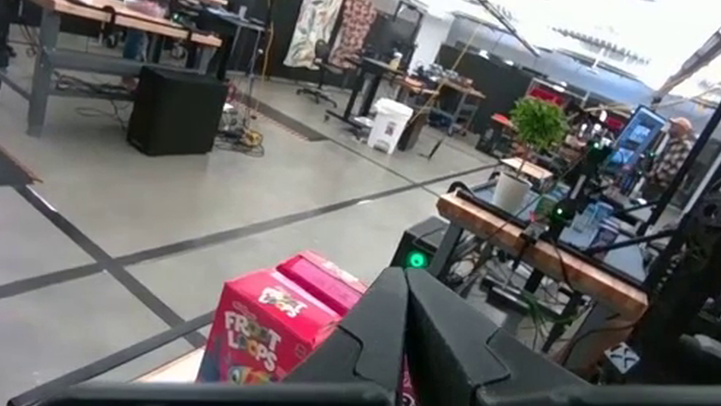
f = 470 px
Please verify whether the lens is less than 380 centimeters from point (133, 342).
Yes
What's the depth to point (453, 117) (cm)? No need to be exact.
577 centimeters
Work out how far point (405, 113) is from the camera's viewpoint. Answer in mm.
5589 millimeters
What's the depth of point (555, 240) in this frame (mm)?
1729 millimeters
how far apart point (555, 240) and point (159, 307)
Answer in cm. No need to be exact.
160 centimeters
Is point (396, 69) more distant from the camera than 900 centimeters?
No
